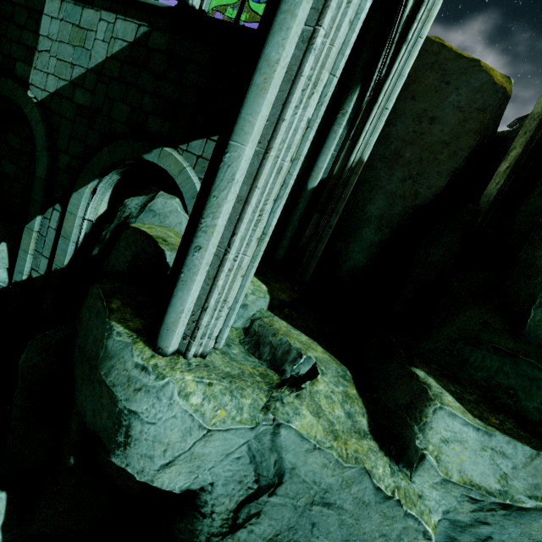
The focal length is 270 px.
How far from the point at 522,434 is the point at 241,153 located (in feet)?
11.9

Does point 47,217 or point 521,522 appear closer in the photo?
point 521,522

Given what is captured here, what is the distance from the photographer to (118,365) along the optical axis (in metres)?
2.58

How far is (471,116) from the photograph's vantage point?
195 inches

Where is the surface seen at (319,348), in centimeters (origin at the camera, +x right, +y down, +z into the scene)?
(67, 106, 372)

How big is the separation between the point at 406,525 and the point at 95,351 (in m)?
3.26

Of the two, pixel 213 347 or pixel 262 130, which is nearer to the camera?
pixel 262 130

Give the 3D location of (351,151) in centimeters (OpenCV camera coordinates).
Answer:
(140, -209, 473)

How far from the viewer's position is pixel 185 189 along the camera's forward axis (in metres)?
5.78

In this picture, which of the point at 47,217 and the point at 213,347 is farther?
the point at 47,217

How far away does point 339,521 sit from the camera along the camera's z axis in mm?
2334

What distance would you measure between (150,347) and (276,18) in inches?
116

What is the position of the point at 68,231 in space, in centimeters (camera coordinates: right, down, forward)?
(-514, -100, 687)

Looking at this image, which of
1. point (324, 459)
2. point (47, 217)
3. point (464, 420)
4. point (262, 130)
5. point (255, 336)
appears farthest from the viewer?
point (47, 217)

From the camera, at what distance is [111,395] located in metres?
2.51

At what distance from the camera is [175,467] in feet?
7.93

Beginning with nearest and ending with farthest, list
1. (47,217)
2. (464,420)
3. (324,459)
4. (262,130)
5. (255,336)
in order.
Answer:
1. (262,130)
2. (324,459)
3. (464,420)
4. (255,336)
5. (47,217)

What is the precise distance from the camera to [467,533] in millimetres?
2342

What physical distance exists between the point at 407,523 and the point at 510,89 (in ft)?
23.0

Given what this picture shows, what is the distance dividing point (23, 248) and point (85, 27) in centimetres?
571

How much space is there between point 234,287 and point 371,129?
3.92 m

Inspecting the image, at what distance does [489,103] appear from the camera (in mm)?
4848

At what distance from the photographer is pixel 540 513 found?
7.16 feet
